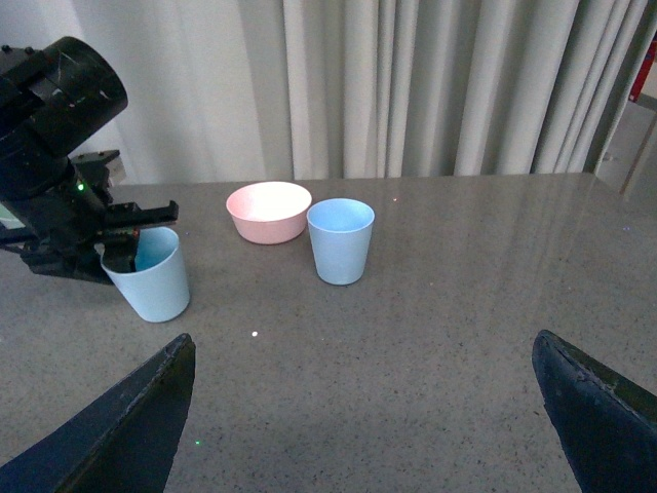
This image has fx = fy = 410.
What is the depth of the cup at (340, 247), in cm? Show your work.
True size ≈ 10.5 cm
Edges: (340, 198), (340, 285)
Size in the image = 285 - 198 = 87 px
Distance = focal length * true size / size in the image = 410 * 10.5 / 87 = 49.5 cm
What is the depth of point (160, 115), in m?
0.682
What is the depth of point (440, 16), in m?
0.610
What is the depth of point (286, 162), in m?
0.747
